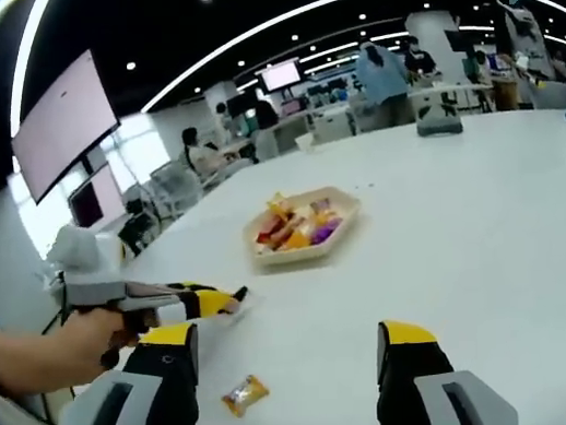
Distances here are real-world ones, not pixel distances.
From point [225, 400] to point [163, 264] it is 0.44 m.
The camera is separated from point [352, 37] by 4.28 m.
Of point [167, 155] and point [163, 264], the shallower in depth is point [163, 264].
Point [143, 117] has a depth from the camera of 4.19 m.
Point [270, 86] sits 2.62 m from the camera.
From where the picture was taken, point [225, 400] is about 0.16 m away.
